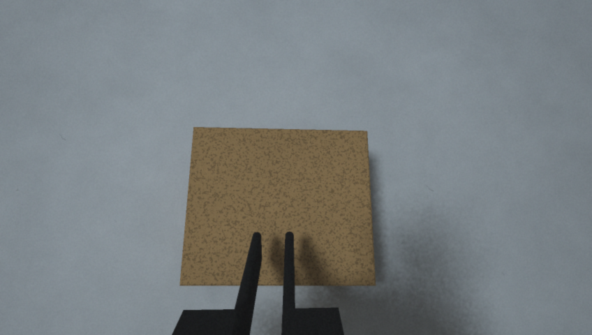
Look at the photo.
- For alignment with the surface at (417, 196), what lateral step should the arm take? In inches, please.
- Maybe 3.6 in right.
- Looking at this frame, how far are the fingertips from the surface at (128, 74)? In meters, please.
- Roughly 0.176 m.
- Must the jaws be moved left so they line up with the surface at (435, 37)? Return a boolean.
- False
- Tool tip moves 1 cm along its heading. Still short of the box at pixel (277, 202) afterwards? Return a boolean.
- True
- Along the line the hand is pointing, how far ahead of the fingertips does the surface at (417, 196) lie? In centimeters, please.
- 8.3 cm forward.
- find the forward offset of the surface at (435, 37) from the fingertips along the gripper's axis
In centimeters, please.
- The surface at (435, 37): 14.5 cm.
